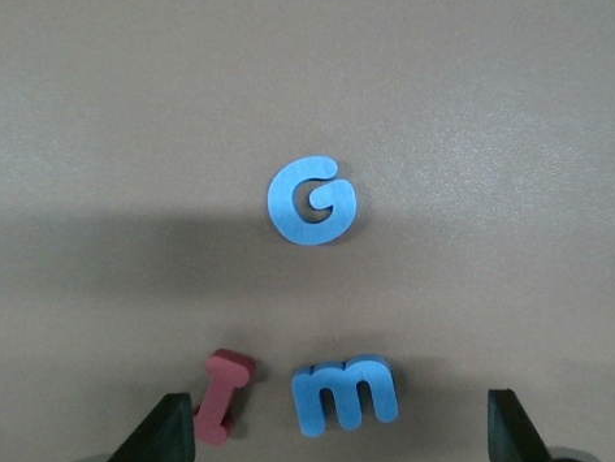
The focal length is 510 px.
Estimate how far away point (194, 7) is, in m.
0.187
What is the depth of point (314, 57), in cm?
18.8
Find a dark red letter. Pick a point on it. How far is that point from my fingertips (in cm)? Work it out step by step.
Where the fingertips would meet: at (341, 400), depth ≈ 16.4 cm
Dark red letter: at (222, 394), depth ≈ 18.2 cm
Ahead = object depth − fingertip depth = 18.2 − 16.4 = 1.8 cm
Right of the fingertips ≈ -4.4 cm
Down from the fingertips ≈ 0.5 cm
Distance = √(ahead² + right² + down²) = √(1.8² + (-4.4)² + 0.5²) = 4.8 cm
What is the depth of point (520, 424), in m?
0.125
